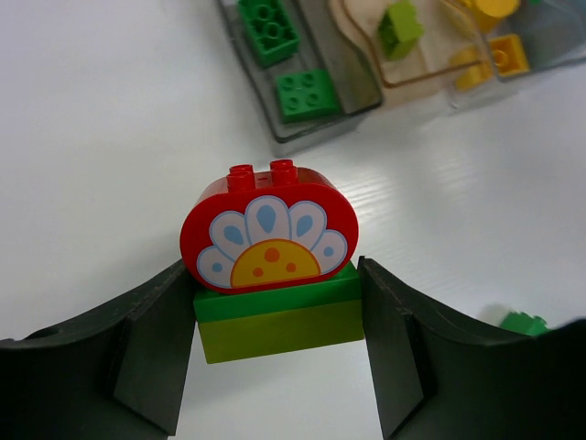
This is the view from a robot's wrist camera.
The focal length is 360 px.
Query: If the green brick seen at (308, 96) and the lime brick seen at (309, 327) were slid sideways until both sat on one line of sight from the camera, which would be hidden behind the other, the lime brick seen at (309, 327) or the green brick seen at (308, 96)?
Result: the green brick
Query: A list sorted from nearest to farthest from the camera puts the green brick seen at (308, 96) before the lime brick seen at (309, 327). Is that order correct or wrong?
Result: wrong
